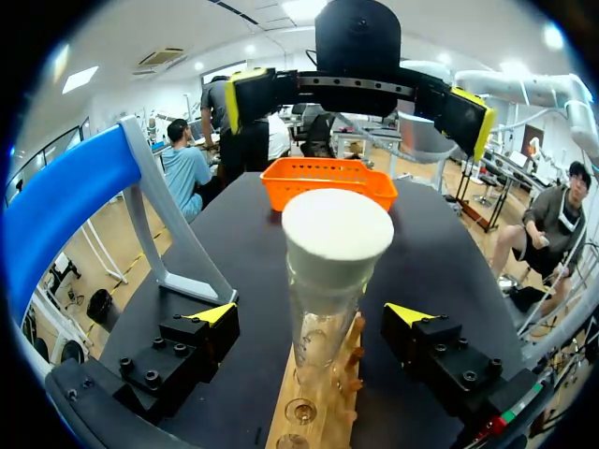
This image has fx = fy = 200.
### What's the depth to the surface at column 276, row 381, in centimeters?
I'd estimate 17.9 centimeters.

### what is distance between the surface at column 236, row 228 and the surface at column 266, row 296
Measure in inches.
Around 7.5 inches, point to point.

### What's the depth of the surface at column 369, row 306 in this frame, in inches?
10.2 inches from the camera.

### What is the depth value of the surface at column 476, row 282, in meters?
0.264 meters from the camera.

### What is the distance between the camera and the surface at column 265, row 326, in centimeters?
Around 23.7 centimeters.

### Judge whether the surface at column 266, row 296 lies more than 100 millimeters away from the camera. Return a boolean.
true

